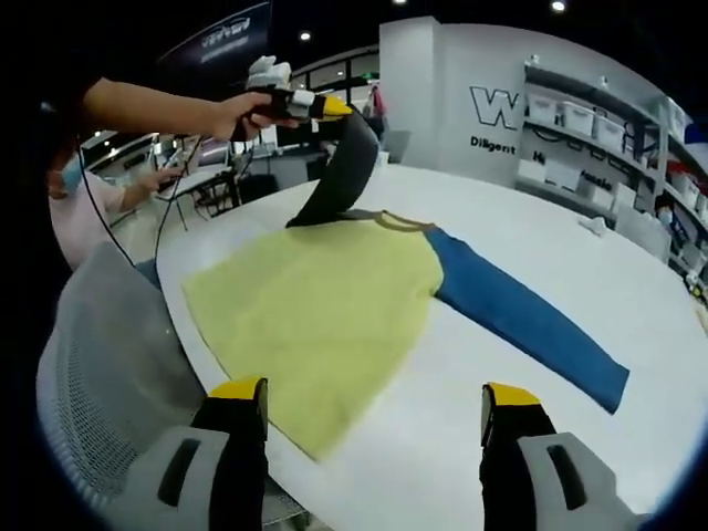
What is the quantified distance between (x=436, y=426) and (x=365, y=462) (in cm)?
6.5

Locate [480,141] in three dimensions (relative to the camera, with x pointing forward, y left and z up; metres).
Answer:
(2.062, -1.264, 1.509)

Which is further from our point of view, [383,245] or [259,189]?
[259,189]

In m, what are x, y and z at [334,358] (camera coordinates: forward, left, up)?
(0.219, 0.032, -0.081)

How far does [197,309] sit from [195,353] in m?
0.086

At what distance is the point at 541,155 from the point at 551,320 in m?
2.545

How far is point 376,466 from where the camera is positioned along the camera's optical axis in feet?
0.441

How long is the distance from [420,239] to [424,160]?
239.4cm

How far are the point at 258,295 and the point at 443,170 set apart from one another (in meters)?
2.774

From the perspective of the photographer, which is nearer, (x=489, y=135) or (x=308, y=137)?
(x=489, y=135)

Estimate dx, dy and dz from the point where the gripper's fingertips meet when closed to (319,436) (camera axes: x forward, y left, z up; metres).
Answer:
(0.026, 0.050, -0.073)

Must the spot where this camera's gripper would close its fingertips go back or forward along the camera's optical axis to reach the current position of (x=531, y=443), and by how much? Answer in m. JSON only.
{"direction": "back", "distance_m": 0.081}

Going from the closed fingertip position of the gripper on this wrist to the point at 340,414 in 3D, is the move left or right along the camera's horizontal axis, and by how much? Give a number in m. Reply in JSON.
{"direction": "left", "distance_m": 0.034}

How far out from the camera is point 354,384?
19.6 cm

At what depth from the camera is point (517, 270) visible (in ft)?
1.119

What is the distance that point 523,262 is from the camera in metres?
0.360

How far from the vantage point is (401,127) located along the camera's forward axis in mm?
2294

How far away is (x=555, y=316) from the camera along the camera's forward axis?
9.69 inches

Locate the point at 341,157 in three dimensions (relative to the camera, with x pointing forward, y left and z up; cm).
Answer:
(34.1, 4.1, 19.2)

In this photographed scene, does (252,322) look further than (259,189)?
No

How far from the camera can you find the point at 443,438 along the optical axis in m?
0.149

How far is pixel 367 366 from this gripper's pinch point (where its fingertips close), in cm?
9.0

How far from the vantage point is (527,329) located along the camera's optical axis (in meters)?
0.236

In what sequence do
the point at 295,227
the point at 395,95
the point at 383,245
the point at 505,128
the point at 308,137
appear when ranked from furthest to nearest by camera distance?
the point at 308,137
the point at 395,95
the point at 505,128
the point at 295,227
the point at 383,245

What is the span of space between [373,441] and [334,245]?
323mm

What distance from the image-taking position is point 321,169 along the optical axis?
2.229 meters

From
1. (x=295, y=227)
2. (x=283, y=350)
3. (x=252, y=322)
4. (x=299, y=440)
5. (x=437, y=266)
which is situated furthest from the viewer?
(x=295, y=227)
